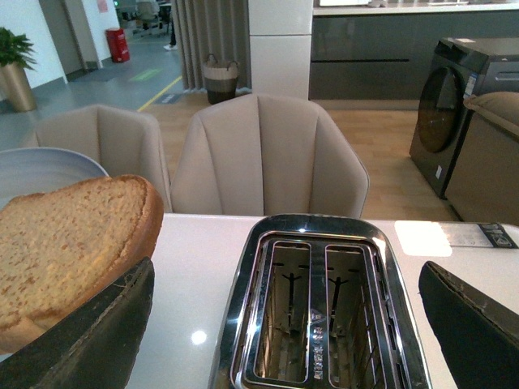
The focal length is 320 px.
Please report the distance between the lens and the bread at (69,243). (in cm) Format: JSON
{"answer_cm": 19.1}
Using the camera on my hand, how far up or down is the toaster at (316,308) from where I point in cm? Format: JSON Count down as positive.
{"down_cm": 14.1}
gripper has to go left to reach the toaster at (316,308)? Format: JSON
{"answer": false}
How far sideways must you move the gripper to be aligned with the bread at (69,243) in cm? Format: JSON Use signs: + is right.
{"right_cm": -12.1}
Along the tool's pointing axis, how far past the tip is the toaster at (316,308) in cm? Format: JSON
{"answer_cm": 10.8}
